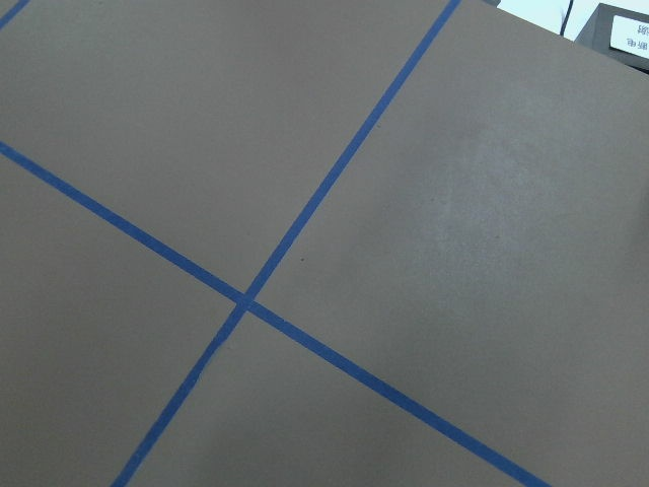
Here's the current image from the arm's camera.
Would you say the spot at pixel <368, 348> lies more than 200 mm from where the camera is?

Yep.

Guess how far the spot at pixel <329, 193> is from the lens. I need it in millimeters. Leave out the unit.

430

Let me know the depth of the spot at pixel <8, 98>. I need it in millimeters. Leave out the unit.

468

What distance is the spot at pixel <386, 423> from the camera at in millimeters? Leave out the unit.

365

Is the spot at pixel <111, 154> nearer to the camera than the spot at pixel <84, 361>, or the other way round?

spot at pixel <84, 361>

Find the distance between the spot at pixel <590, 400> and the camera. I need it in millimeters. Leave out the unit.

369

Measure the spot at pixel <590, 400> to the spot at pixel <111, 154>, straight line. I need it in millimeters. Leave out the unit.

469

